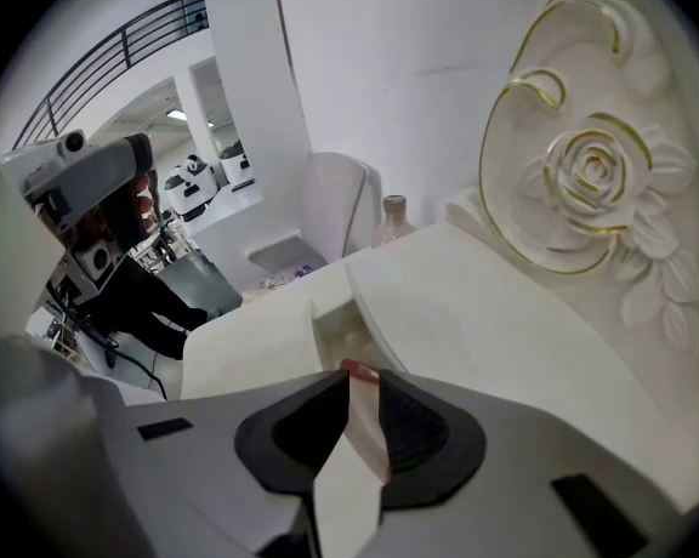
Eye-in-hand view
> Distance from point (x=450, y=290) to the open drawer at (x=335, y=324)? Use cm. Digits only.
10.9
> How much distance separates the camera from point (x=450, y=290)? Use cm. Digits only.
12.6
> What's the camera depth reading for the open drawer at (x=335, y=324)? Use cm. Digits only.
17.6
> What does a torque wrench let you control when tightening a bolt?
the tightening torque applied
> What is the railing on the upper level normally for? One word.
safety
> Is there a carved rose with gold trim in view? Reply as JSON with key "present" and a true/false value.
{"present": true}
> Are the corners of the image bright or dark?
dark, at least the top ones
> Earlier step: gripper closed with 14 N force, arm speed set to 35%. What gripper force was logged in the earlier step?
14 N
